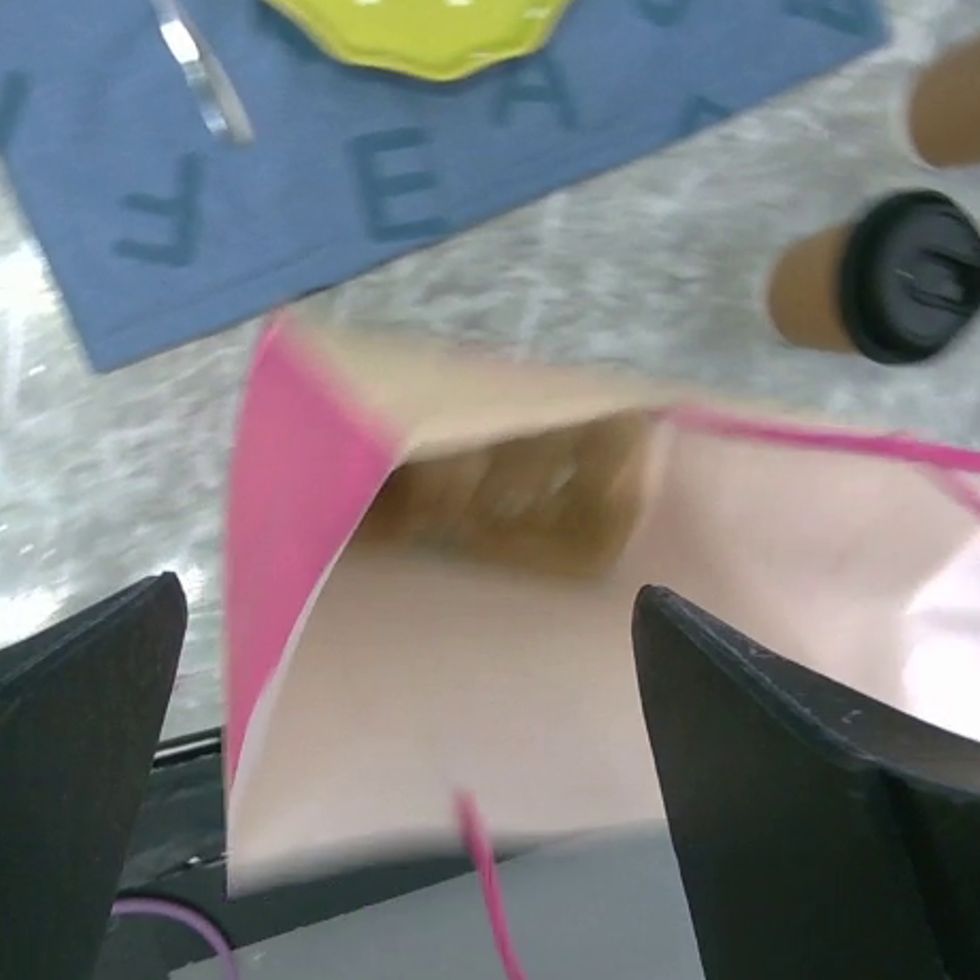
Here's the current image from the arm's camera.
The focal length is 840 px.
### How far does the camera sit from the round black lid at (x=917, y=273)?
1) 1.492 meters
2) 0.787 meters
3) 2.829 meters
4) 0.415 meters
4

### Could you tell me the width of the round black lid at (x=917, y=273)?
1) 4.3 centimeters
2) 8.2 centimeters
2

